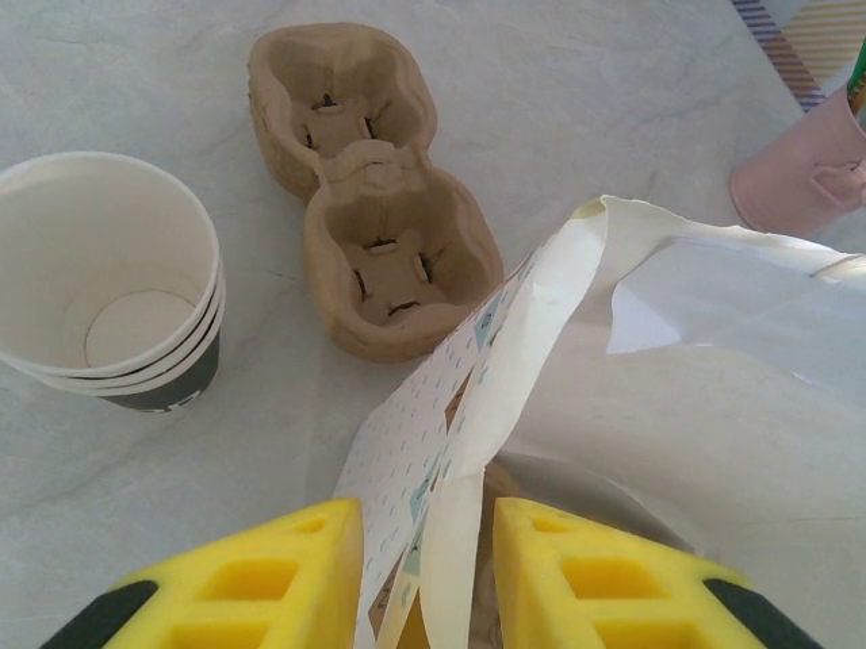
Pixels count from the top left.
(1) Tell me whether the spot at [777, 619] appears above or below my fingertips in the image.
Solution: below
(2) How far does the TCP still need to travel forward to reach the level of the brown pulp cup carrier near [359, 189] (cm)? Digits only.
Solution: 23.9
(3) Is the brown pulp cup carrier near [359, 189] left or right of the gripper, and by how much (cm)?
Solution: left: 3.8
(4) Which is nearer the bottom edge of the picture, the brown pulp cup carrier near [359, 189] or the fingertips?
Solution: the fingertips
